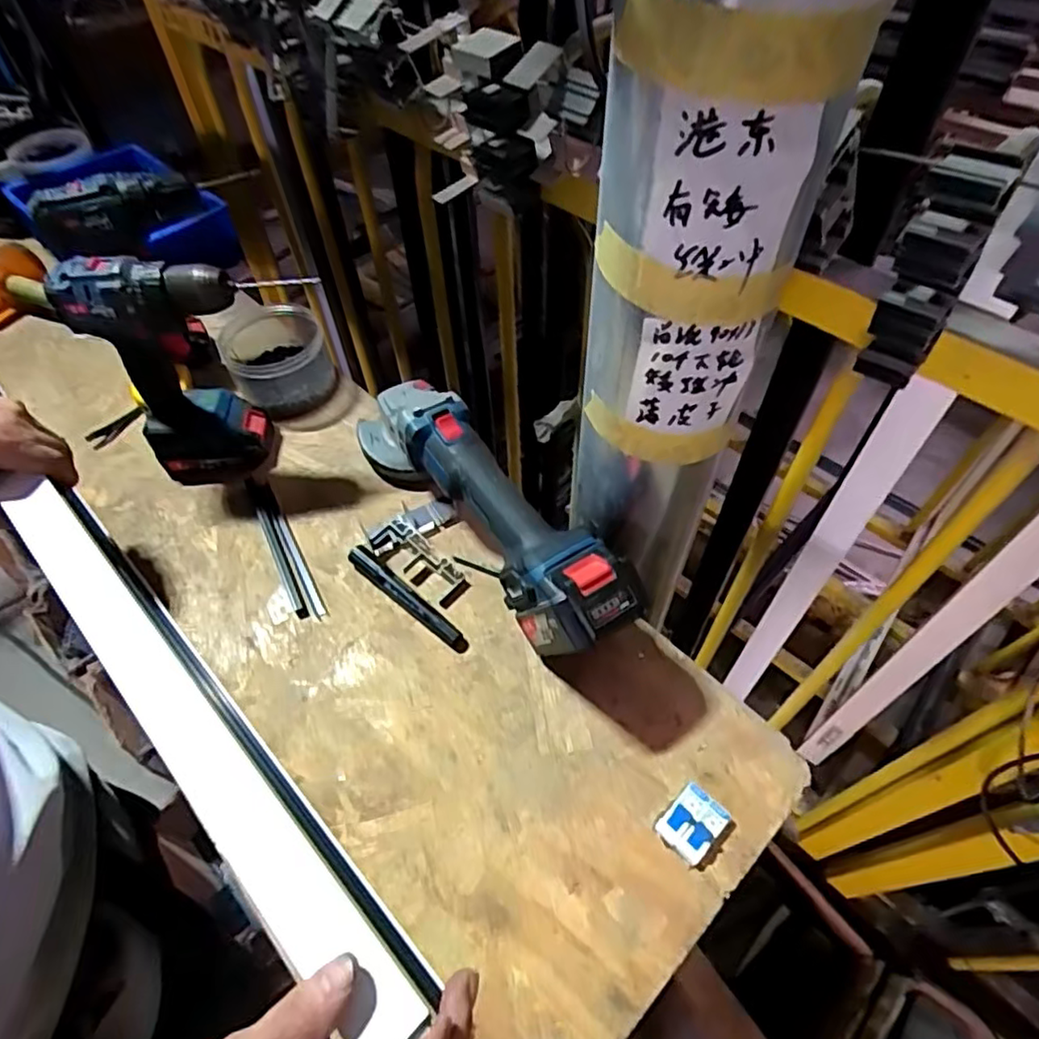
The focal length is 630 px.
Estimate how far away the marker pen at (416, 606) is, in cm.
58.1
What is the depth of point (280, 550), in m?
0.628
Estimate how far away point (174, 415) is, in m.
0.587
